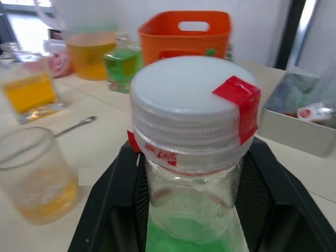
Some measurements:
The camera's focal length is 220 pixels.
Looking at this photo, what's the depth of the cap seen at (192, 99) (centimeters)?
About 5.7 cm
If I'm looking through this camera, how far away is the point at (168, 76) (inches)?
About 2.7 in
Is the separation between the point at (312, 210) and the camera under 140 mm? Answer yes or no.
Yes
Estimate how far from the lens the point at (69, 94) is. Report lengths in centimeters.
About 51.1 cm
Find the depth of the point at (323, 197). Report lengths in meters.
About 0.267 m
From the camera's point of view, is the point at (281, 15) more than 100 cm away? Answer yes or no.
No
